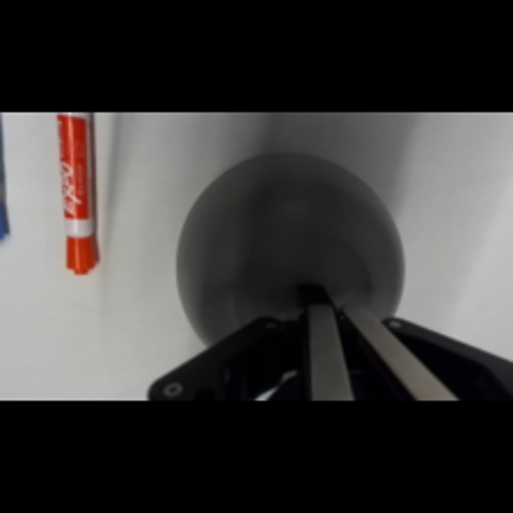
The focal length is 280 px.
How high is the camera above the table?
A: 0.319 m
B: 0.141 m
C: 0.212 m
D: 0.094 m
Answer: C
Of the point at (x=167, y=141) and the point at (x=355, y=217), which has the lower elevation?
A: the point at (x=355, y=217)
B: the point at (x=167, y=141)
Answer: B
